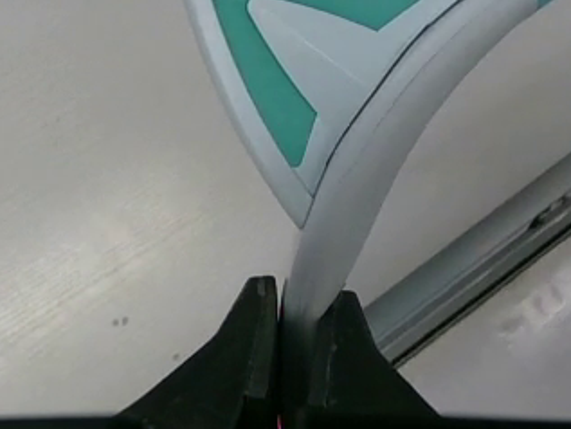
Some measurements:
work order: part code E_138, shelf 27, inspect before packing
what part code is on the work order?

E_138

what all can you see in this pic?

a curved grey band with a teal and grey pointed piece, another grey strip on the right, black gripper fingers and a pale surface.

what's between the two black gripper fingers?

a curved grey band

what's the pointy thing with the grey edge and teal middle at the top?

looks like a cat ear decoration

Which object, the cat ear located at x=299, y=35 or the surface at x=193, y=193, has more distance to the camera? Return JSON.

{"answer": "surface at x=193, y=193"}

